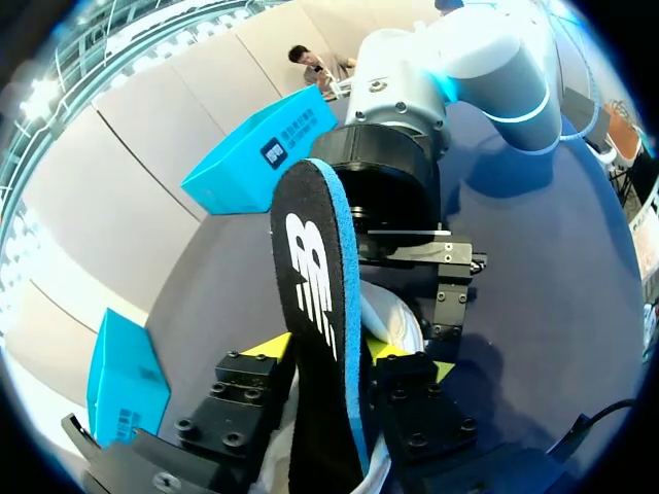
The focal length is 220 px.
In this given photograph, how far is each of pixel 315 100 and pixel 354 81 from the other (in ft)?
1.311

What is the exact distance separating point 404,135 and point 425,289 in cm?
15.1

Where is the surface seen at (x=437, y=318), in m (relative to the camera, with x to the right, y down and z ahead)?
(0.066, 0.040, 0.116)

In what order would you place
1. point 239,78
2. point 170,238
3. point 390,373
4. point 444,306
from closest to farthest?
point 390,373, point 444,306, point 170,238, point 239,78

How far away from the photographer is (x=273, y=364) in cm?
8.1

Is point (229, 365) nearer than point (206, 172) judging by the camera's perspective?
Yes

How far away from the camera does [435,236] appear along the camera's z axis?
0.396ft

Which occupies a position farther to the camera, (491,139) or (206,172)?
(206,172)

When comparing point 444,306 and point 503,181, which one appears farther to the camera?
point 503,181

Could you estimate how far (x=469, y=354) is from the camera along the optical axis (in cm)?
13.9

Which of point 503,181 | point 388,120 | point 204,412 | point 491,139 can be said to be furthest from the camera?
point 491,139

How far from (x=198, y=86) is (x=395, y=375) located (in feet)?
7.167

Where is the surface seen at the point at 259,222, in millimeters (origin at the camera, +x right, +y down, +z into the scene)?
(-132, -57, 409)

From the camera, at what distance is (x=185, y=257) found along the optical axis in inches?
20.39

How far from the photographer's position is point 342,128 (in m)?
0.092

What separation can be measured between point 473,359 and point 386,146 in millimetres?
173

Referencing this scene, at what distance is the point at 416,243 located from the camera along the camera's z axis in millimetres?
127

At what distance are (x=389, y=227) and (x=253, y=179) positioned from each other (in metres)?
0.327

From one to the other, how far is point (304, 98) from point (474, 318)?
21.95 inches

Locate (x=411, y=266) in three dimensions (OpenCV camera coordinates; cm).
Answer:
(5.6, 0.9, 13.8)

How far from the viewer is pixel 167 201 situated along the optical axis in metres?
1.204

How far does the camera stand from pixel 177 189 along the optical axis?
1266 millimetres

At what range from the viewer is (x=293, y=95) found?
0.511 metres
